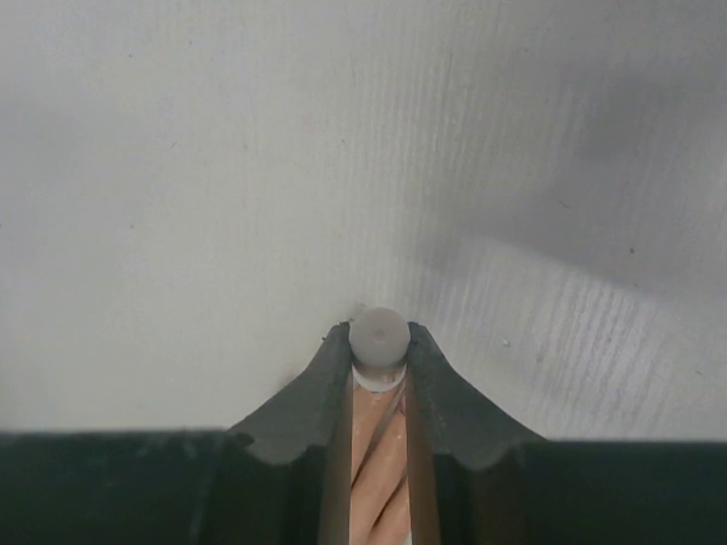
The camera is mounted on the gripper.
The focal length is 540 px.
the cap at pixel (381, 340) depth value: 12.8 centimetres
distance from pixel (627, 40) to the cap at pixel (381, 340): 10.4 centimetres
pixel (401, 277) observed depth: 20.2 centimetres
which farther pixel (627, 40) vs pixel (321, 214): Pixel (321, 214)
